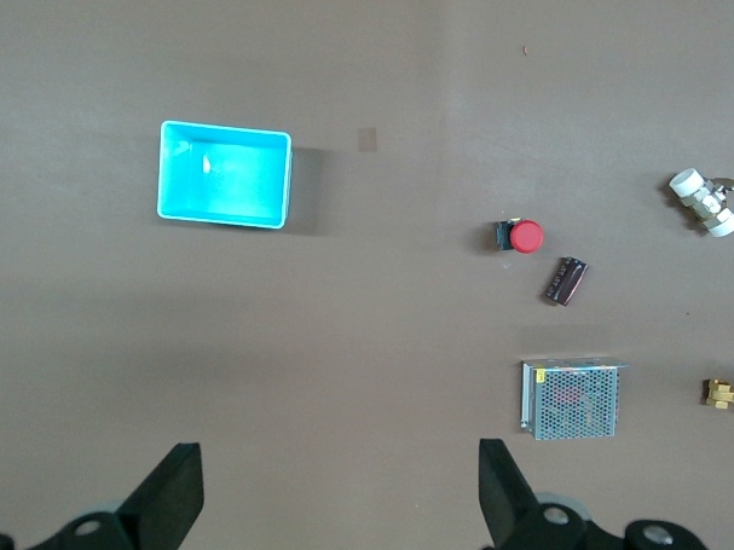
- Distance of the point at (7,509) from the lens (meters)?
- ~0.640 metres
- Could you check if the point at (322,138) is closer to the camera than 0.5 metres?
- No
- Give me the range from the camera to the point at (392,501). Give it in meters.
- ~0.657 metres
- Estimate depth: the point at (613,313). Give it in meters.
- ~0.634 metres
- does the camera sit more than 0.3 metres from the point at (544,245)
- Yes
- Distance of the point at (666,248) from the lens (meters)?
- ~0.625 metres
